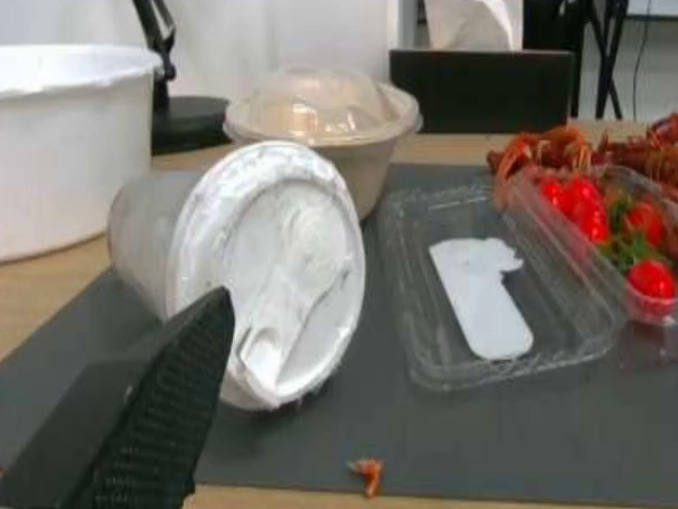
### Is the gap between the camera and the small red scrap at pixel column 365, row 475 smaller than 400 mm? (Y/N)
Y

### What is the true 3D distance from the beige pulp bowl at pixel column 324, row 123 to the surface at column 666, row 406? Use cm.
Approx. 24.5 cm

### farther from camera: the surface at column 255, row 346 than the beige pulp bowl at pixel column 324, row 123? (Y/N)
N

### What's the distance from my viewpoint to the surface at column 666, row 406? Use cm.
Approx. 22.9 cm

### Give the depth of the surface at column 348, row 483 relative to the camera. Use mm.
Approx. 208 mm

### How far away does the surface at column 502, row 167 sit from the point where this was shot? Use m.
Approx. 0.479 m

